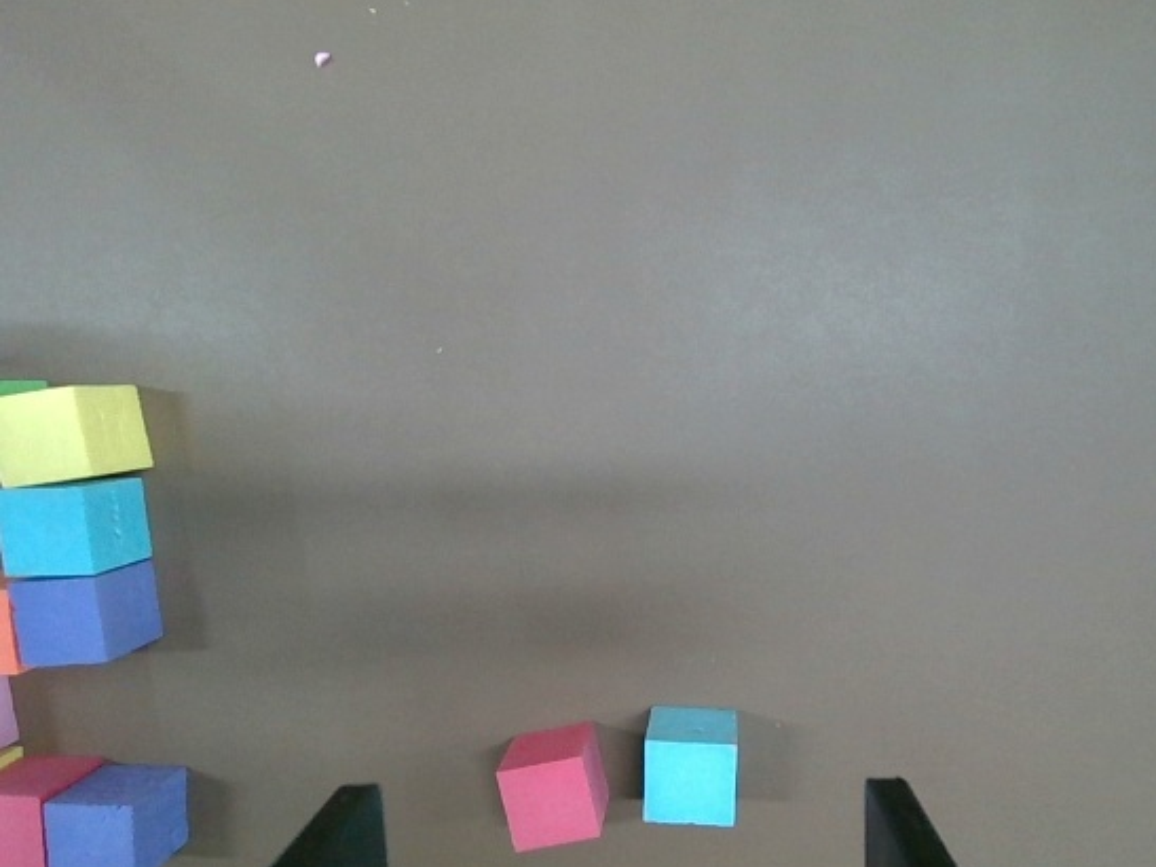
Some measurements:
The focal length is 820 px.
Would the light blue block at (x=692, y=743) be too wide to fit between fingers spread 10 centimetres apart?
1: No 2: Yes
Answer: 1
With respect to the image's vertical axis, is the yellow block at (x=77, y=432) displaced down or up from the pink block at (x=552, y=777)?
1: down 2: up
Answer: 2
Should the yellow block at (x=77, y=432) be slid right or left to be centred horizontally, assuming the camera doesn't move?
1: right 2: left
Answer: 1
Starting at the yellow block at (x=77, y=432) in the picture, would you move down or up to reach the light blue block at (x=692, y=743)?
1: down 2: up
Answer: 1
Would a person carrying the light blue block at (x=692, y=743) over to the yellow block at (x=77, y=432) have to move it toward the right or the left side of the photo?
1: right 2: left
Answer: 2
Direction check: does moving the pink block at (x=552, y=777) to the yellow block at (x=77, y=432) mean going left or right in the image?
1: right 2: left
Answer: 2
